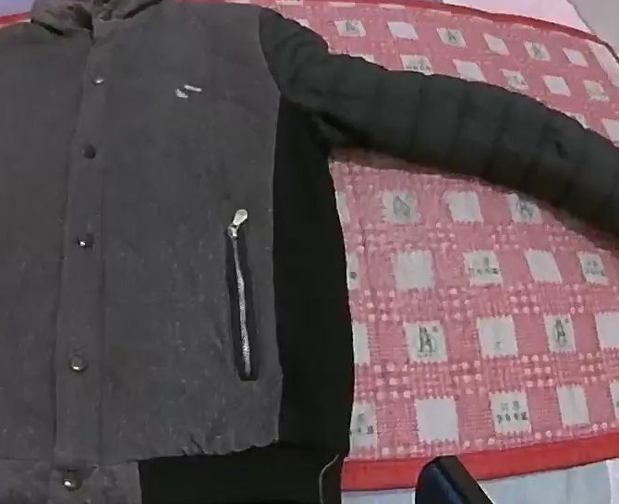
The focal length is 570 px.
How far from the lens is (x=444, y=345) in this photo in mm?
507

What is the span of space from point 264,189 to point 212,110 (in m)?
0.112

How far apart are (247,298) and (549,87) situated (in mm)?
546

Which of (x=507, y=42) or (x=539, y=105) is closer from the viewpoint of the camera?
(x=539, y=105)

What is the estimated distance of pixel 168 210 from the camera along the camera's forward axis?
512 millimetres

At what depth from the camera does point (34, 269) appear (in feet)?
1.541

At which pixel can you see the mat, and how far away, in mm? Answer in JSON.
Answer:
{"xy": [503, 315], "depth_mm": 529}

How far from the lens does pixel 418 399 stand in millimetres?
478

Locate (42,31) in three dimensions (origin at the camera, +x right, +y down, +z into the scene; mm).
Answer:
(-320, -285, 619)

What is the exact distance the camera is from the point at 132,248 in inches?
19.35

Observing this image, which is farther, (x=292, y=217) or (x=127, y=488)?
(x=292, y=217)

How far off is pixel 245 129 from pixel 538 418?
15.62 inches

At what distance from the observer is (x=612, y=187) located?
0.559 m

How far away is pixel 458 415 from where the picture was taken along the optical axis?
0.474m

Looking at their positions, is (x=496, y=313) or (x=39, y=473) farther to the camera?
(x=496, y=313)

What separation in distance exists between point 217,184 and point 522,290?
0.318 meters

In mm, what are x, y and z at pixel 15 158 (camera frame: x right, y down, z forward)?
(-299, -102, 525)

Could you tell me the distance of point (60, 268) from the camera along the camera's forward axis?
18.61 inches
